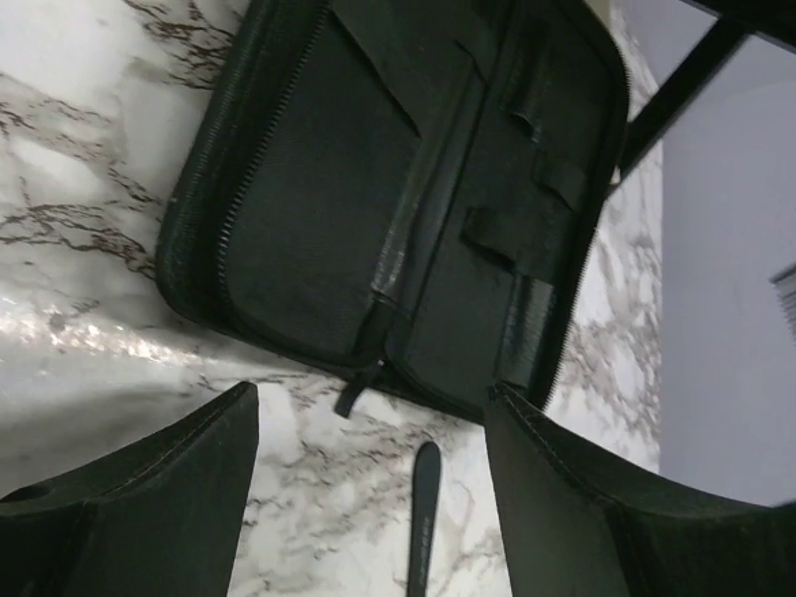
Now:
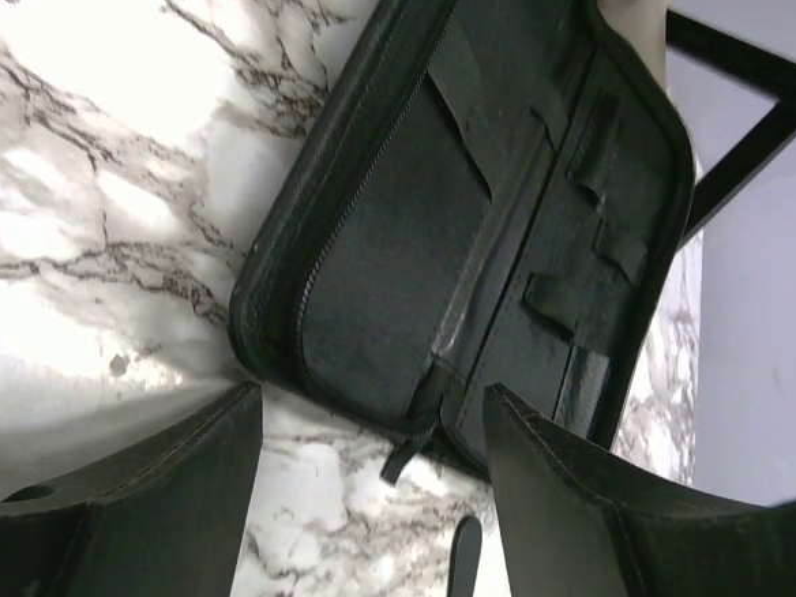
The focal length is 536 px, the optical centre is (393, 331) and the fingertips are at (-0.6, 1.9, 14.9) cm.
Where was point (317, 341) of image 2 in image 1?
[250, 286]
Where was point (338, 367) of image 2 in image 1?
[275, 310]
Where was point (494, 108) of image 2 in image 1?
[413, 43]
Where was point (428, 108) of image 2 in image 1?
[339, 47]
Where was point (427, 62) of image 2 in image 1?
out of view
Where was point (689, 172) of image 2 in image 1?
[624, 95]
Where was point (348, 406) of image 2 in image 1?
[290, 347]
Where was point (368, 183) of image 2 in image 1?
[281, 128]
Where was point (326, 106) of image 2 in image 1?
[231, 56]
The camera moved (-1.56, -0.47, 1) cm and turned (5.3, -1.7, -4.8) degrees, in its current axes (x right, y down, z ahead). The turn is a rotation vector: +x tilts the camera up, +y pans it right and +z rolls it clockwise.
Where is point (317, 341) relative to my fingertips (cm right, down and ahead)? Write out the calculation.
Match in image 1: (250, 286)
Lens distortion: small
Without the rotation = (250, 286) rotated by (-5.3, 1.7, 4.8) degrees = (270, 325)
Parallax in x = 270 - 317 = -47 px
Pixels from centre = 270 - 393 = -123 px
Depth = (focal length * move right - pixels from centre * move ahead) / parallax = (536 * (-1.56) - (-123) * 1) / (-47) = (-836.16 - (-123)) / (-47) = -713.16 / (-47) = 15.2 cm
Right of the camera = (x - centre x) * depth / focal length = (317 - 393) * 15.2 / 536 = -2.2 cm
Down from the camera = (y - centre y) * depth / focal length = (341 - 331) * 15.2 / 536 = 0.3 cm
Offset = (right, down, depth) - fingertips = (-2.2, 0.3, 15.2) - (-0.6, 1.9, 14.9) = (-1.6, -1.6, 0.3) cm
Would the fingertips close on that exact spot? maybe
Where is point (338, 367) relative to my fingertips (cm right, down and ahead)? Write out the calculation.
Match in image 1: (275, 310)
Lens distortion: small
Without the rotation = (275, 310) rotated by (-5.3, 1.7, 4.8) degrees = (292, 350)
Parallax in x = 292 - 338 = -46 px
Pixels from centre = 292 - 393 = -101 px
Depth = (focal length * move right - pixels from centre * move ahead) / parallax = (536 * (-1.56) - (-101) * 1) / (-46) = (-836.16 - (-101)) / (-46) = -735.16 / (-46) = 16.0 cm
Right of the camera = (x - centre x) * depth / focal length = (338 - 393) * 16.0 / 536 = -1.6 cm
Down from the camera = (y - centre y) * depth / focal length = (367 - 331) * 16.0 / 536 = 1.1 cm
Offset = (right, down, depth) - fingertips = (-1.6, 1.1, 16.0) - (-0.6, 1.9, 14.9) = (-1.0, -0.8, 1.1) cm
Would the fingertips close on that exact spot? maybe
